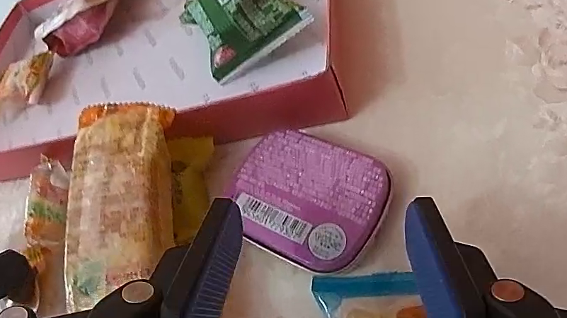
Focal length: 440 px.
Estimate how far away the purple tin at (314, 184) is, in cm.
16.1
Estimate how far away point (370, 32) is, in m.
0.217
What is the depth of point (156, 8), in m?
0.282
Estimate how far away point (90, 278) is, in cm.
12.2
